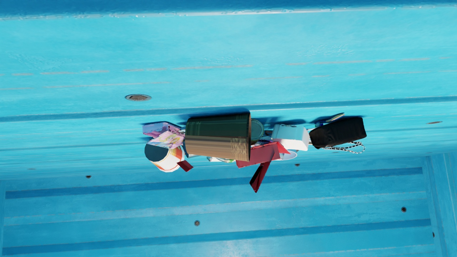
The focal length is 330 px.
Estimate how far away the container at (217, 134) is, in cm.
89.5
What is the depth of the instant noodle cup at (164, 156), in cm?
121.8
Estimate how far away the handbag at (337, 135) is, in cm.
105.9
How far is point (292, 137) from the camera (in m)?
1.022
